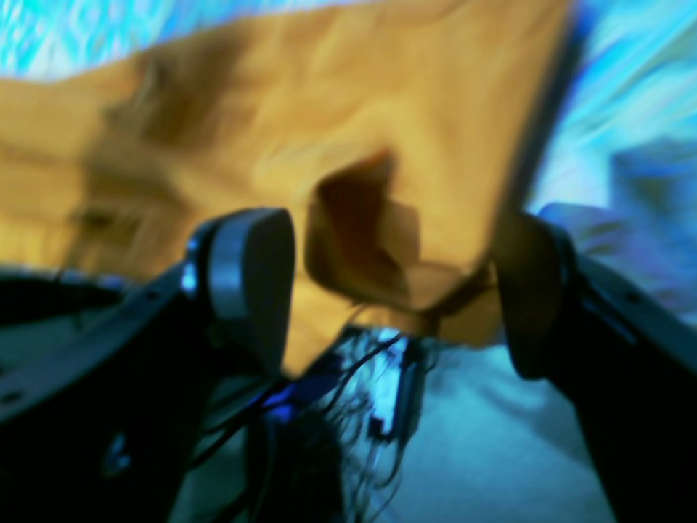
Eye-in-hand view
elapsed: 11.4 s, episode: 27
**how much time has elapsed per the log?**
11.4 s

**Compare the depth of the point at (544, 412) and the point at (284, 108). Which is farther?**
the point at (544, 412)

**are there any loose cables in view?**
Yes, there are tangled cables near the bottom middle.

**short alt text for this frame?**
Gripper at a draped orange cloth

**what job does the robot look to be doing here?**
Handling or folding fabric

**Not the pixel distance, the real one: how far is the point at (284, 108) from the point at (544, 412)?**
94.3 centimeters

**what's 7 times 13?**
7 times 13 is 91.

